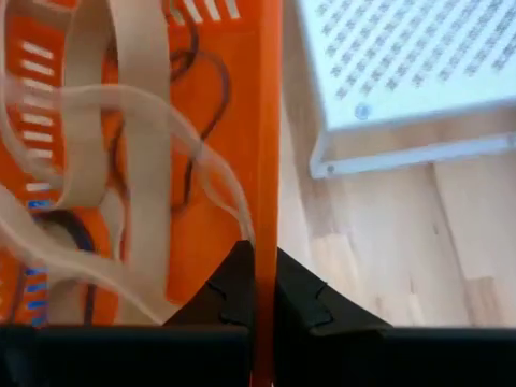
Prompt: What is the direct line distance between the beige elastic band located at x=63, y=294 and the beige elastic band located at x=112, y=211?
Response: 4.1 centimeters

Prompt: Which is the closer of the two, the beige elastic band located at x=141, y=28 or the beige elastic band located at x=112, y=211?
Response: the beige elastic band located at x=141, y=28

